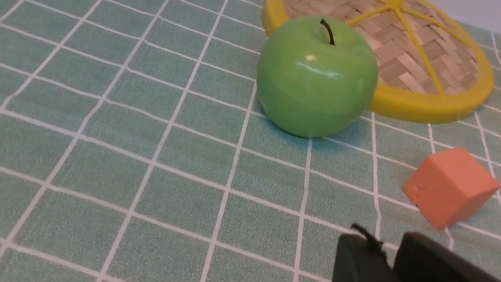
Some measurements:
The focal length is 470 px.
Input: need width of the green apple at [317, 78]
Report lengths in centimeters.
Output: Something like 7.7 cm.
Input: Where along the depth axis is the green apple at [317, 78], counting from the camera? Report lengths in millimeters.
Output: The camera is 294 mm from the green apple at [317, 78].
